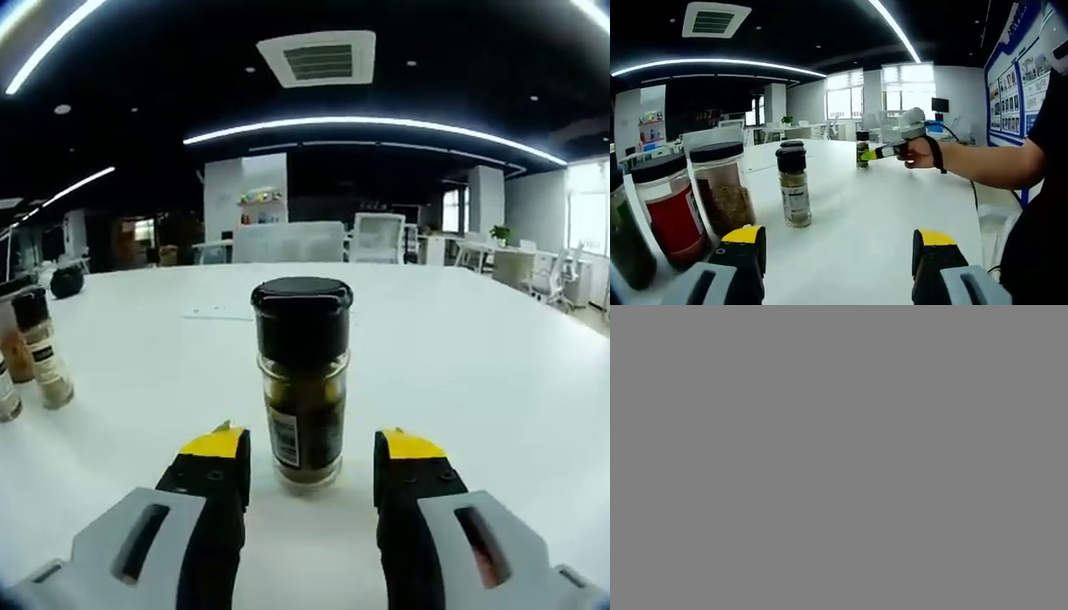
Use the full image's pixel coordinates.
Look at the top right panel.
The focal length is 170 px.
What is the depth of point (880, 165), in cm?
51.1
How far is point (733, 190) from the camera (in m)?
0.184
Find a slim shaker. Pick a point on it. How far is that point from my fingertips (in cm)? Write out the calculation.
Where the fingertips would meet: at (830, 218), depth ≈ 12.4 cm
Slim shaker: at (793, 187), depth ≈ 20.4 cm
Ahead = object depth - fingertip depth = 20.4 - 12.4 = 8.0 cm
Right of the fingertips ≈ -4.7 cm
Down from the fingertips ≈ -0.7 cm
Straight-line distance = sqrt(ahead^2 + right^2 + down^2) = sqrt(8.0^2 + (-4.7)^2 + (-0.7)^2) = 9.3 cm
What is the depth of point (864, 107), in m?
4.906
